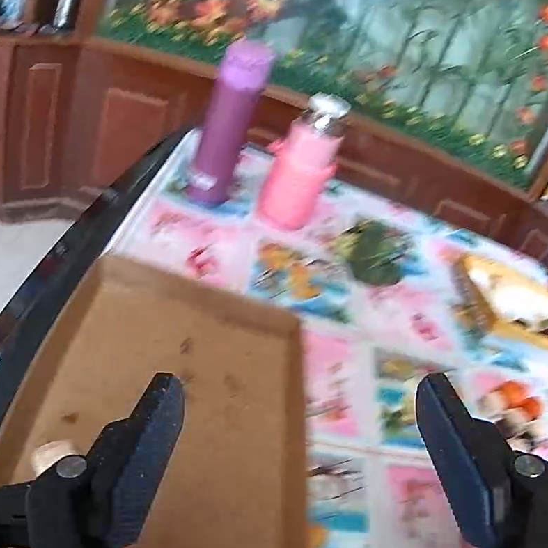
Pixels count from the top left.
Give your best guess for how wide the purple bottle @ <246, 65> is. about 5.6 cm
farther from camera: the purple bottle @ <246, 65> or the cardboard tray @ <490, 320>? the cardboard tray
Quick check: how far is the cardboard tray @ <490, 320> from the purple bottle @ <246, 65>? about 46.3 cm
